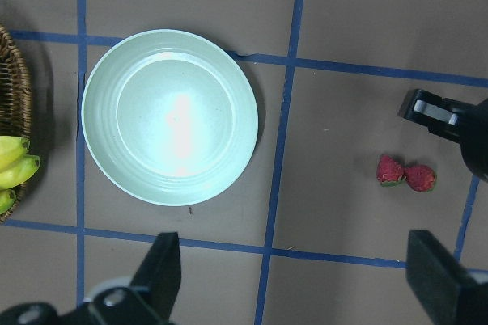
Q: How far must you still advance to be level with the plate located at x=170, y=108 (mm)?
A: about 289 mm
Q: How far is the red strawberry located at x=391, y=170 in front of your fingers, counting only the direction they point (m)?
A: about 0.272 m
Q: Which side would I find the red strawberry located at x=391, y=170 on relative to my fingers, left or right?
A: right
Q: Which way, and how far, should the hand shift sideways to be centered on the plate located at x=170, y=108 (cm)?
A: left by 12.9 cm
